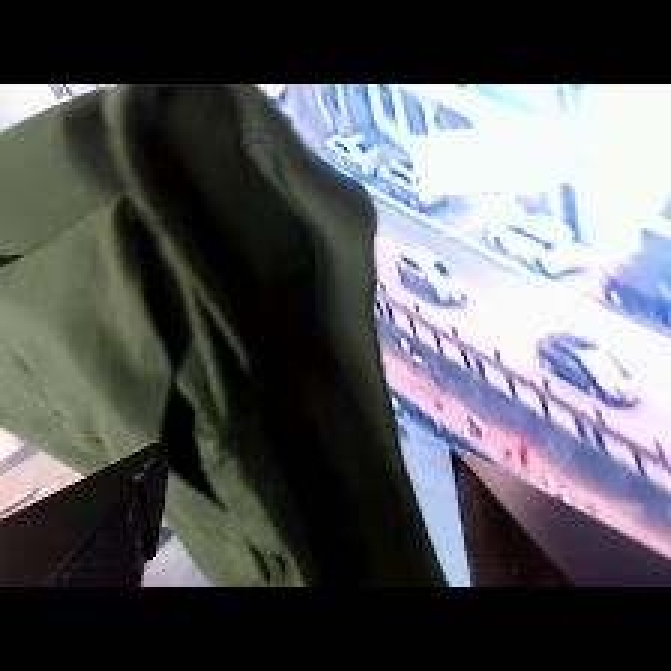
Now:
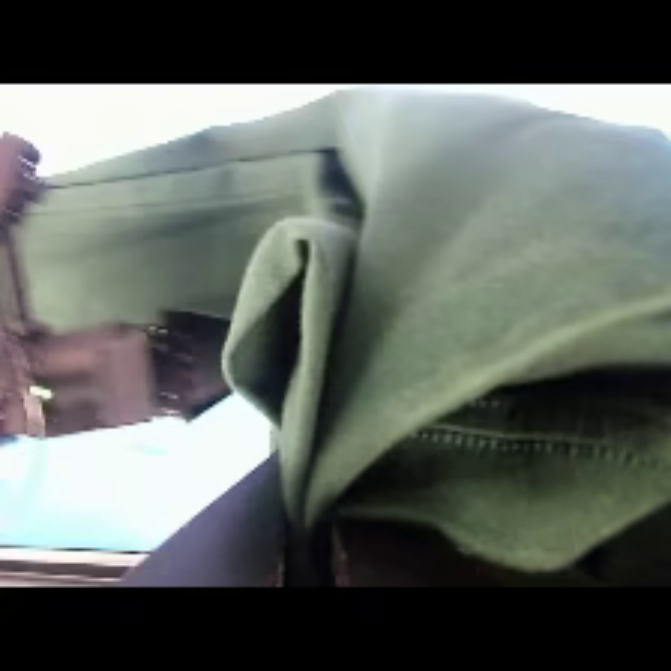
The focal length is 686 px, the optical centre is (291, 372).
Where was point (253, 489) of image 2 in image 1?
on the gripper
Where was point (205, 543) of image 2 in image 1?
on the gripper
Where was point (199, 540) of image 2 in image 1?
on the gripper
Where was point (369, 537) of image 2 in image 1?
on the gripper
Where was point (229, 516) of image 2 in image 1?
on the gripper
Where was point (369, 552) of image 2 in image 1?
on the gripper
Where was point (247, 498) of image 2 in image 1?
on the gripper
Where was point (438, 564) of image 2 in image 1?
on the gripper
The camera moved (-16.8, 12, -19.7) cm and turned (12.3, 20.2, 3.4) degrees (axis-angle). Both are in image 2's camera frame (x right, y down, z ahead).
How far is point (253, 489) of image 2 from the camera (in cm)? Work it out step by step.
Match in image 1: it moves with the camera, so can't triangulate
Depth: about 13.5 cm
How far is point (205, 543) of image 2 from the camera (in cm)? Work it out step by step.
Match in image 1: it moves with the camera, so can't triangulate
Depth: about 11.2 cm
